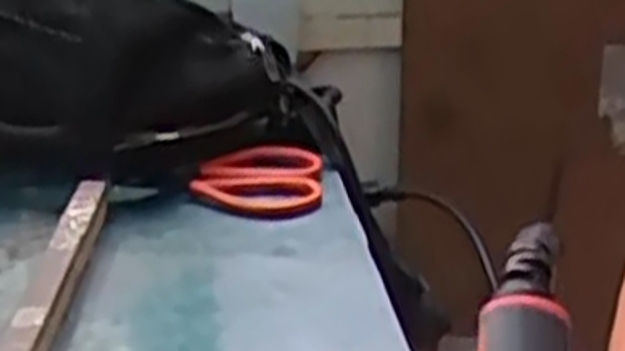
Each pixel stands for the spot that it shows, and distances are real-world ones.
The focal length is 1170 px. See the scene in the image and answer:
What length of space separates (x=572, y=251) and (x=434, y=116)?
0.167 metres

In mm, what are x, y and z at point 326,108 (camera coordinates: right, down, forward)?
(8, -40, 705)

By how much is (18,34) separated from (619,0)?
450mm

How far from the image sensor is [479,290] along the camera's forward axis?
3.149 feet

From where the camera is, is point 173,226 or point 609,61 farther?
point 609,61

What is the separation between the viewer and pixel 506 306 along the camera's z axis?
247mm

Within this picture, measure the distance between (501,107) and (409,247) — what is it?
0.129 m

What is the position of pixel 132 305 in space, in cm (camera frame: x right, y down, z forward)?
(-8.4, 6.1, 54.7)

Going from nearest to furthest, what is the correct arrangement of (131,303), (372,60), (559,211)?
(131,303), (372,60), (559,211)

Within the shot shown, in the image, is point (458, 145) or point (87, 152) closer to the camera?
point (87, 152)

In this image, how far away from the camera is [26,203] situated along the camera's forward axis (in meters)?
0.627

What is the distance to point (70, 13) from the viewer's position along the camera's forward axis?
65.8 cm

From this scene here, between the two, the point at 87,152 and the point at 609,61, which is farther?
the point at 609,61

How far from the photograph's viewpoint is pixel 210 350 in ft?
1.688

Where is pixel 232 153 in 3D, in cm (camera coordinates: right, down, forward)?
(-4.6, -1.2, 67.0)

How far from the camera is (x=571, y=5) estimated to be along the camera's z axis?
0.879m

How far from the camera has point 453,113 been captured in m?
0.891

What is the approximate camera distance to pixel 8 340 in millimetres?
485

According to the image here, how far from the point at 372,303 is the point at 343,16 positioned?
324mm

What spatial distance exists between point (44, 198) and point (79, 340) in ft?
0.445

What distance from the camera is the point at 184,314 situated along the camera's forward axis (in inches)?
21.16

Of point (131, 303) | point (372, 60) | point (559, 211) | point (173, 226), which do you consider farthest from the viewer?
point (559, 211)

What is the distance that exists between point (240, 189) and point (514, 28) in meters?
0.320
